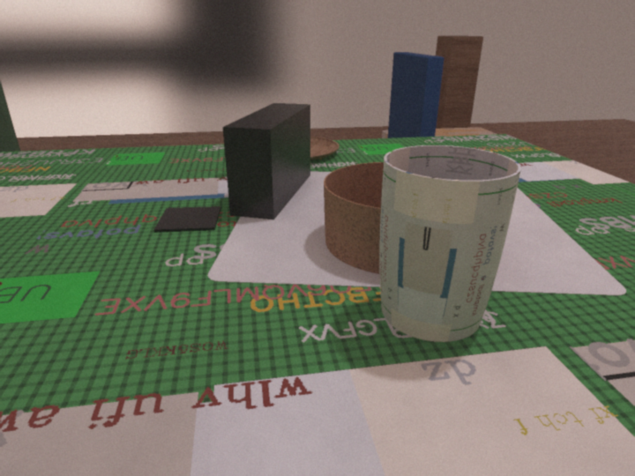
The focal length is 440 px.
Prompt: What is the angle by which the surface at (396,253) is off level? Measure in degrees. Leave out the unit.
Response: 87

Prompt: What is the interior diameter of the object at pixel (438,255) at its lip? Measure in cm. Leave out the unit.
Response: 6.6

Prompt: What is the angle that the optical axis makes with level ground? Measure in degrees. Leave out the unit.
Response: 25

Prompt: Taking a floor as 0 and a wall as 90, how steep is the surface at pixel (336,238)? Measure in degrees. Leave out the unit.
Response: 87

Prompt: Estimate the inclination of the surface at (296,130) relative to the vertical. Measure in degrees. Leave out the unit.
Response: 0

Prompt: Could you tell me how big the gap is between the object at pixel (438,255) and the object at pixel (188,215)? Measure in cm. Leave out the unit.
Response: 16.6

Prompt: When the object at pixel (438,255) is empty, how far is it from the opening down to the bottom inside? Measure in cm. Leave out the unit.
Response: 8.6

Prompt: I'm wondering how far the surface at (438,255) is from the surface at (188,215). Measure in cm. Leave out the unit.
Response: 25.6

